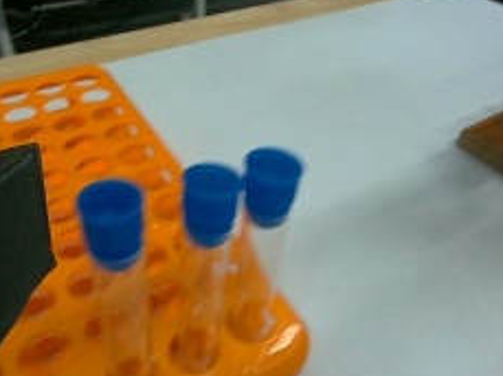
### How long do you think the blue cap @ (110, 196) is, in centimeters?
2 cm.

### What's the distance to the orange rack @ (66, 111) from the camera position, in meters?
0.28 m.

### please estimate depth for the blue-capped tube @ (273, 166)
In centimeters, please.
13 cm.

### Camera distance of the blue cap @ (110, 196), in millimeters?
116 mm.

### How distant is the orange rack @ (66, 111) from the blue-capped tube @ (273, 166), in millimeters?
188 mm.

